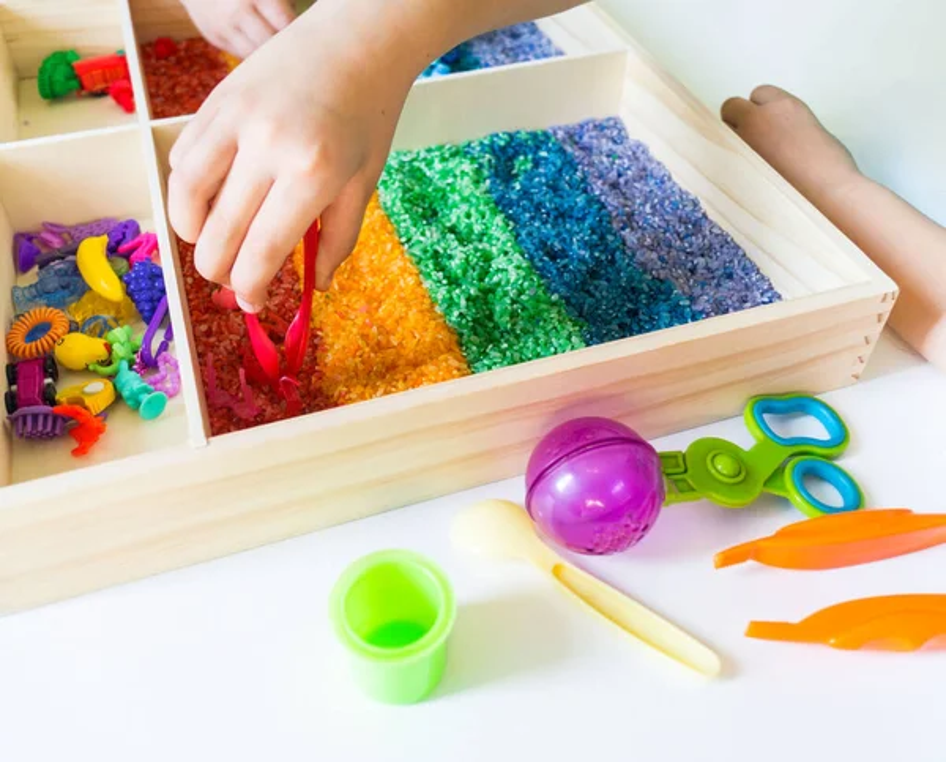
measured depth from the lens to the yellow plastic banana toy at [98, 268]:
31.8 inches
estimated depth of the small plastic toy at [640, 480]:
24.9 inches
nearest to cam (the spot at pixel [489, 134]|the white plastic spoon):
The white plastic spoon
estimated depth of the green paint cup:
24.7 inches
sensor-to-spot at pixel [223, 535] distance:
25.9 inches
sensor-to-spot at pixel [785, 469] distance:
27.4 inches
